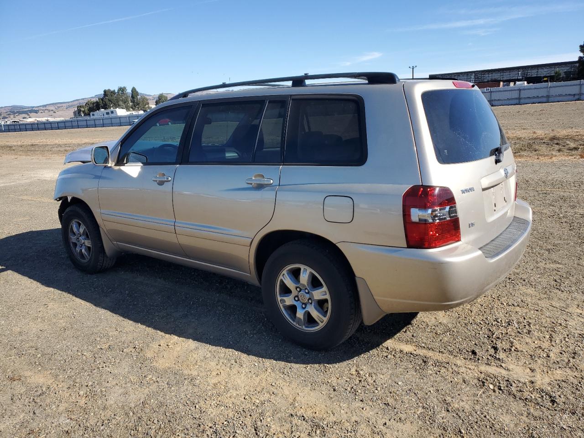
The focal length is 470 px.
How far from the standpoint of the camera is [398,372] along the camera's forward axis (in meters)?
3.14

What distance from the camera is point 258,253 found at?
378cm

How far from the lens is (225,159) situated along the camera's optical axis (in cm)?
396

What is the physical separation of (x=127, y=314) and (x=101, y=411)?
1434 millimetres

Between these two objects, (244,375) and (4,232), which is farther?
(4,232)

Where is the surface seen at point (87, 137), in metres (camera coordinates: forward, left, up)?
(40.12, 17.36, 6.92)

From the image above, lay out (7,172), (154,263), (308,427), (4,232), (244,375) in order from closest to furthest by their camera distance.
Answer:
(308,427) < (244,375) < (154,263) < (4,232) < (7,172)

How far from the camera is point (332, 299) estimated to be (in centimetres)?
323

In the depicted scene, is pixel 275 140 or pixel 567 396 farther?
pixel 275 140

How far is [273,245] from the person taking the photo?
374 centimetres

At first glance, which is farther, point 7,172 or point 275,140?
point 7,172

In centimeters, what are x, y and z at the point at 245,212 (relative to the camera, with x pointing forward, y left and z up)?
(365, 36, 5)

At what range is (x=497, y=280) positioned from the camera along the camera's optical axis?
3.23 metres

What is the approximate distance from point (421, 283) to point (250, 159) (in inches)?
65.4

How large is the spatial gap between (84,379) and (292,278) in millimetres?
1592

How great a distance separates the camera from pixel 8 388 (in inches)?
125

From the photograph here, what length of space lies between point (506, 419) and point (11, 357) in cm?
346

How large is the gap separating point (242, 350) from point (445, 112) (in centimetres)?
224

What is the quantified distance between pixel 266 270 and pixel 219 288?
1.32 metres

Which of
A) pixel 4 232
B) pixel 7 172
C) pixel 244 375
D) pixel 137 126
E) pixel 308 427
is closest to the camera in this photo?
pixel 308 427

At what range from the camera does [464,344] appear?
344 cm

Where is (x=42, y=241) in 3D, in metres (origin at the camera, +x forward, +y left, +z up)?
(6.80, 3.60, -0.33)

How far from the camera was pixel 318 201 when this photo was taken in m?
3.21
